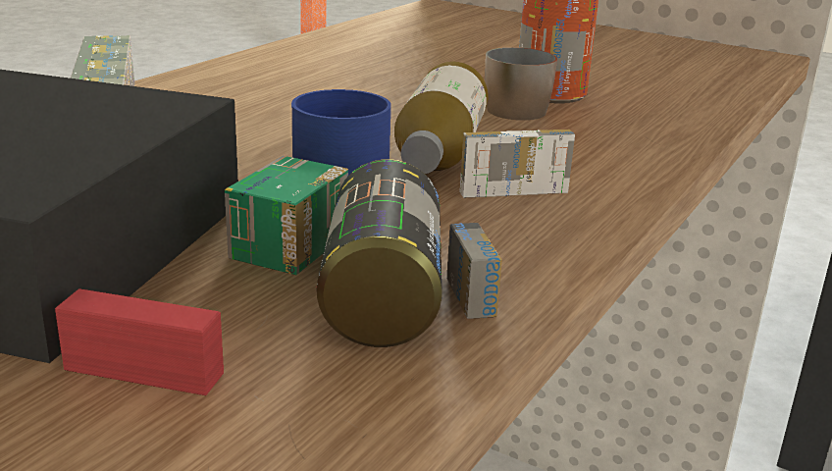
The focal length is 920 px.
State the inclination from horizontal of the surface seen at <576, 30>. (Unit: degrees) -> 90 degrees.
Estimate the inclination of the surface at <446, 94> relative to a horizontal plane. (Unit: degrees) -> 15 degrees.
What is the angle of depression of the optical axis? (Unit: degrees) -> 25 degrees.
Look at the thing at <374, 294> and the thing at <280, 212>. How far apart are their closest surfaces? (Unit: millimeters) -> 6mm.
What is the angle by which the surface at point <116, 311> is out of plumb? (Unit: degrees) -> 89 degrees.
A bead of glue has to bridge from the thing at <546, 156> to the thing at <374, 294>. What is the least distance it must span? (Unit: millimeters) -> 99mm.
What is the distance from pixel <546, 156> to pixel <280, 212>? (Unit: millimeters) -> 230mm.
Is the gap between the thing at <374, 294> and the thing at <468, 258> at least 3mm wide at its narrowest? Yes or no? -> Yes.
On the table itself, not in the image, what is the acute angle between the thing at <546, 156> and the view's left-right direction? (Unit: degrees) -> 12 degrees.
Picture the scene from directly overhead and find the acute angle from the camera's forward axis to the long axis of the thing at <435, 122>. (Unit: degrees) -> 10 degrees.
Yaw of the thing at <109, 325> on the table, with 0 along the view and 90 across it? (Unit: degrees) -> 78 degrees.
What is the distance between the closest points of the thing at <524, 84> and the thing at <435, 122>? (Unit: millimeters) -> 41mm.
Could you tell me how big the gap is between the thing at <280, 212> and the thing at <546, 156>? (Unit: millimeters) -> 109mm.
